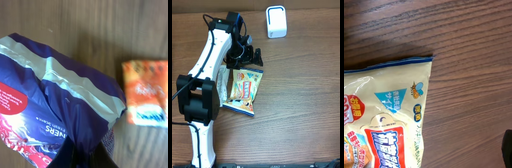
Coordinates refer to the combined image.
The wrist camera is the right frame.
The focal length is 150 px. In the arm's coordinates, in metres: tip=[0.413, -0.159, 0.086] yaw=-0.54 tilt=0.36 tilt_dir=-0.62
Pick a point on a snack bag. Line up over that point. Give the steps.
Snack bag: at (377, 117)
Where the gripper would land: (396, 89)
Gap right in the picture ≈ -0.021 m
Gap up in the picture ≈ -0.027 m
Picture right, in the arm's axes = (cos(yaw), sin(yaw)) = (cos(-0.54), sin(-0.54)) = (0.858, -0.514)
Picture up, in the arm's axes = (-sin(yaw), cos(yaw)) = (0.514, 0.858)
Move = gap right × picture right + gap up × picture up = -0.021 × (0.858, -0.514) + (-0.027) × (0.514, 0.858) = (-0.032, -0.012) m
Goal = tip + move = (0.413, -0.159) + (-0.032, -0.012) = (0.381, -0.171) m
Length of the move = √((-0.032)² + (-0.012)²) = 0.034 m
Already lined up (within 0.02 m)? 0.034 ≥ 0.02, so no
